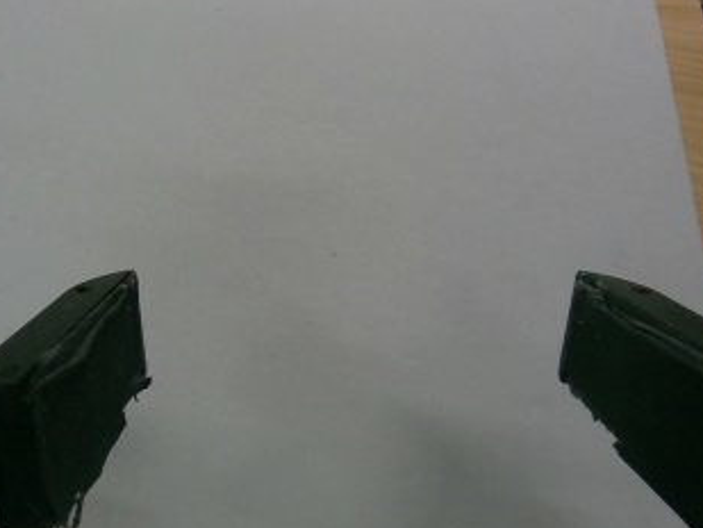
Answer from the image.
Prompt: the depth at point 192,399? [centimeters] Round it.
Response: 13

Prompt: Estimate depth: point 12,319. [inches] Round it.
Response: 5

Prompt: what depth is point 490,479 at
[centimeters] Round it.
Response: 14

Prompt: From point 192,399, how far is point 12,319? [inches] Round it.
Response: 2

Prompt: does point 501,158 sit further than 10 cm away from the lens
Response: Yes.

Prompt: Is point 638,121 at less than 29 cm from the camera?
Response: Yes.

